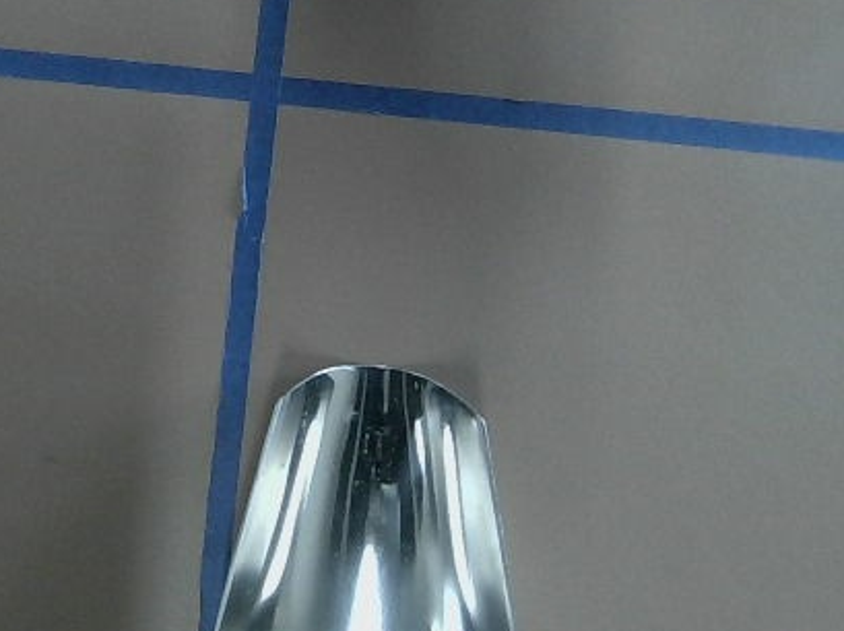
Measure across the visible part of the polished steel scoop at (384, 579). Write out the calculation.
Actual size: about 9.2 cm
Endpoints: (228, 579), (506, 579)
Size in the image = 506 - 228 = 278 px
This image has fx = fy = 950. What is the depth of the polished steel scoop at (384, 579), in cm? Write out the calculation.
Distance = focal length * actual size / size in the image = 950 * 9.2 / 278 = 31.4 cm
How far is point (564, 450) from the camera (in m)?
0.336
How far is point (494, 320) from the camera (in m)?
0.336
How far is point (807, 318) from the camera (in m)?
0.336
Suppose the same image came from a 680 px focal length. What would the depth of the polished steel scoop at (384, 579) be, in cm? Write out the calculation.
Distance = focal length * actual size / size in the image = 680 * 9.2 / 278 = 22.5 cm
